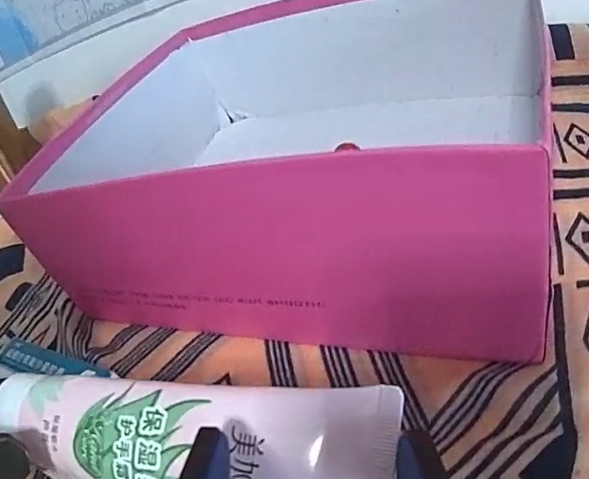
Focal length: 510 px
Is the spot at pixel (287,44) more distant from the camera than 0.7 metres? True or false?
false
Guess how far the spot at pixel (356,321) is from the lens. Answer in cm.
Close to 21.9 centimetres.
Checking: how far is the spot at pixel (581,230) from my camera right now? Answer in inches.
9.5 inches from the camera.
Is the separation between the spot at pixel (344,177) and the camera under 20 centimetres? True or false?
true
